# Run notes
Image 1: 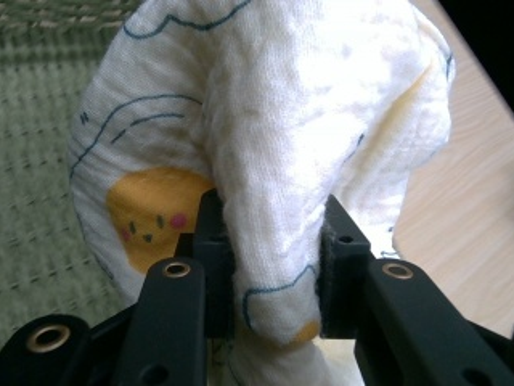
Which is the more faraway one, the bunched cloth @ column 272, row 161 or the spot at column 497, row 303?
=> spot at column 497, row 303
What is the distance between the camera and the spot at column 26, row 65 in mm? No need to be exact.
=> 250
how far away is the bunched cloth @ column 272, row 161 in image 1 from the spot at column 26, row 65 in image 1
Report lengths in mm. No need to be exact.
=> 264
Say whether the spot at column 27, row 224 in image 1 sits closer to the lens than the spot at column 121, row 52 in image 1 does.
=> No.
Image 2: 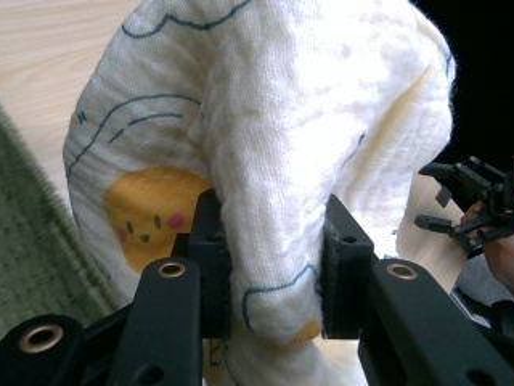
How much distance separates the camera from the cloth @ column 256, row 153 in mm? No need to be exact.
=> 75
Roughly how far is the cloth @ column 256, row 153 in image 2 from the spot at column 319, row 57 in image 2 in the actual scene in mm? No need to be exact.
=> 25
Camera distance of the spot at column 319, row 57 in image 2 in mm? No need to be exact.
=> 76
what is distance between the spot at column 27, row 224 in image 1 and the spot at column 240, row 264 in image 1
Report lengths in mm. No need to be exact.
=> 199
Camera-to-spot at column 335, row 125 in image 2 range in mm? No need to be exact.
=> 82
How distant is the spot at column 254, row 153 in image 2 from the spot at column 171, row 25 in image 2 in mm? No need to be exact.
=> 42
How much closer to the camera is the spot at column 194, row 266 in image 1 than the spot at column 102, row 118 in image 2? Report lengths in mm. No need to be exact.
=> 32
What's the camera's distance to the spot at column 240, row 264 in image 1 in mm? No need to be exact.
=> 78
